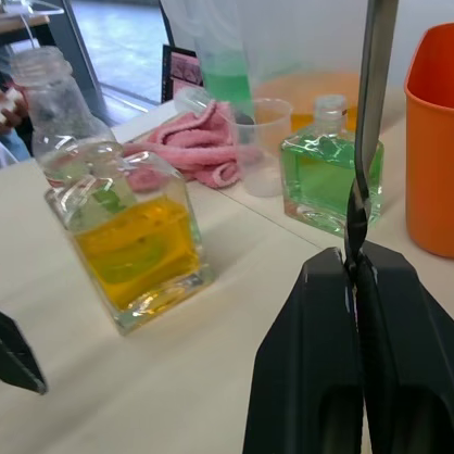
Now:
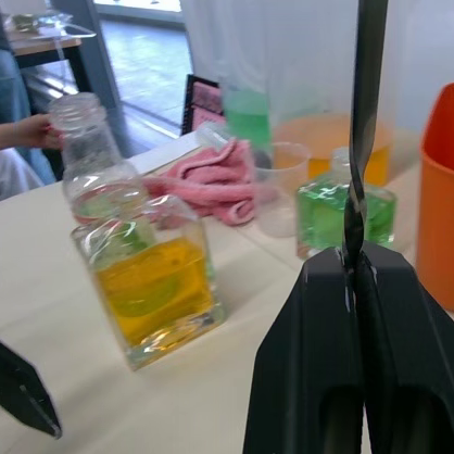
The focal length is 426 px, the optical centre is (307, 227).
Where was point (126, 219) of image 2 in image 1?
[101, 177]
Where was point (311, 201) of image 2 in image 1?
[296, 156]
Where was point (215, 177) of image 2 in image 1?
[196, 141]
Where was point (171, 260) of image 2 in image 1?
[153, 221]
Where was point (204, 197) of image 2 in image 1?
[186, 161]
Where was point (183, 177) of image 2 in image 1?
[163, 143]
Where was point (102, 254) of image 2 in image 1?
[79, 215]
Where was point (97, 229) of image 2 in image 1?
[71, 189]
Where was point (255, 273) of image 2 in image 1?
[243, 233]
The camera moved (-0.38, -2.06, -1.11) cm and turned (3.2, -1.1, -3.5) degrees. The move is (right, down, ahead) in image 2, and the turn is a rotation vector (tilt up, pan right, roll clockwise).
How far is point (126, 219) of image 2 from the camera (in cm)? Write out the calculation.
Same point in image 1: (101, 177)
Lens distortion: small
Without the rotation = (101, 177) rotated by (-3.2, 1.1, 3.5) degrees = (115, 189)
Shift in y = 189 - 219 = -30 px
Pixels from centre = 189 - 227 = -38 px
Depth = (focal length · move down - pixels from centre · move ahead) / shift = (426 · (-2.06) - (-38) · (-1.11)) / (-30) = (-877.56 - 42.18) / (-30) = -919.74 / (-30) = 30.7 cm
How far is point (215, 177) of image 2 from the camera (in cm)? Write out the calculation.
Same point in image 1: (196, 141)
Lens distortion: small
Without the rotation = (196, 141) rotated by (-3.2, 1.1, 3.5) degrees = (210, 160)
Shift in y = 160 - 177 = -17 px
Pixels from centre = 160 - 227 = -67 px
Depth = (focal length · move down - pixels from centre · move ahead) / shift = (426 · (-2.06) - (-67) · (-1.11)) / (-17) = (-877.56 - 74.37) / (-17) = -951.93 / (-17) = 56.0 cm
